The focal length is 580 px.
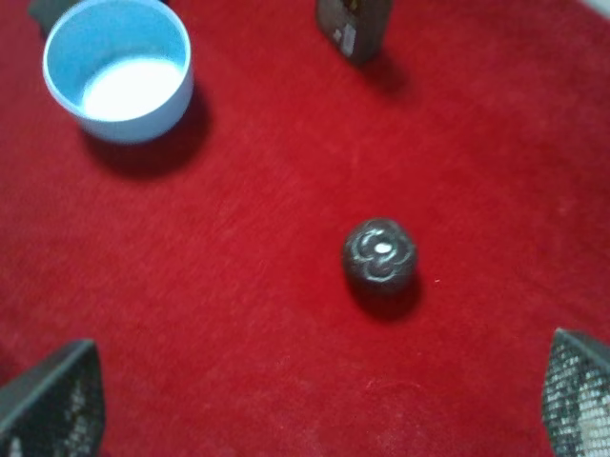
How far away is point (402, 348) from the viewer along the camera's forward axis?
45.1 cm

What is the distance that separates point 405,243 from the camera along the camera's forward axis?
0.425 meters

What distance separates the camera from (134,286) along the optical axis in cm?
46.0

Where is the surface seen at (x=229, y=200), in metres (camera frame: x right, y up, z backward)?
(-0.065, 0.024, -0.485)

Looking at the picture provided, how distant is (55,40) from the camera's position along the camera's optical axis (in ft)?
1.522

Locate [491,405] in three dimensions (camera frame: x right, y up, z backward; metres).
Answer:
(0.138, -0.132, -0.440)

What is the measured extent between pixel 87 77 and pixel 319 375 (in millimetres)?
321

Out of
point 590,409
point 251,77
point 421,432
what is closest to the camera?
point 590,409

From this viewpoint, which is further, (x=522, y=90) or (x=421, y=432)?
(x=522, y=90)

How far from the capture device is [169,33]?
19.22 inches

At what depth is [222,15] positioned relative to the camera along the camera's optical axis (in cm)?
53.9

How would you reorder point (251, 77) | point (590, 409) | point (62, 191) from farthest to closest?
1. point (251, 77)
2. point (62, 191)
3. point (590, 409)

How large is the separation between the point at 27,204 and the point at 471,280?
36.6 cm

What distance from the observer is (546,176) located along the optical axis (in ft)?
1.645

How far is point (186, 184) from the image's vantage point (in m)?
0.488

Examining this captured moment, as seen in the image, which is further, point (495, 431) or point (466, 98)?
point (466, 98)

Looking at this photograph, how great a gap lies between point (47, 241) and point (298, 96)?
0.243 m

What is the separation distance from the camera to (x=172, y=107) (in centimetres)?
46.4

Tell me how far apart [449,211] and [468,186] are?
0.030 metres

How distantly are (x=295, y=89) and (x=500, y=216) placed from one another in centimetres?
20.9

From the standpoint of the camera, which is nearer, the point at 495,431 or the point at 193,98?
the point at 495,431

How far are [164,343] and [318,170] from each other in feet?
0.618

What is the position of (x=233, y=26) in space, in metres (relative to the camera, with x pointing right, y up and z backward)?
(-0.068, 0.187, -0.536)
